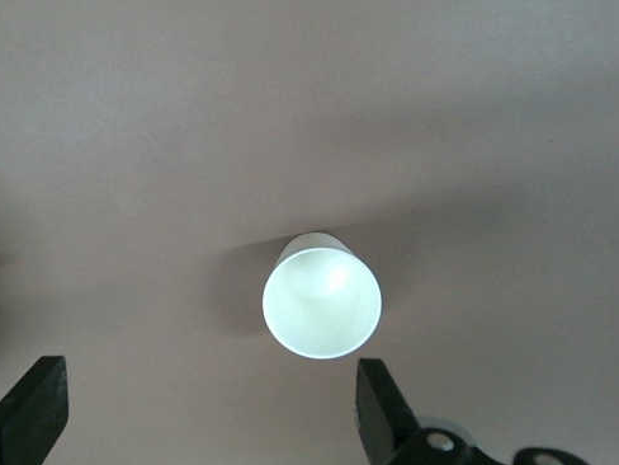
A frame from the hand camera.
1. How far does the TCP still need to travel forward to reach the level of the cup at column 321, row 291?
Approx. 23.9 cm.
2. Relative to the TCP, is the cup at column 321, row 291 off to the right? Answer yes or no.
Yes.
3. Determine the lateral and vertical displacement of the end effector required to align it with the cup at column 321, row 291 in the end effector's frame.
Right 7.5 cm, down 3.5 cm.
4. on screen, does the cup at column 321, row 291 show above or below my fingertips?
Above.
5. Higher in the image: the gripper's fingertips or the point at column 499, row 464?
The gripper's fingertips.
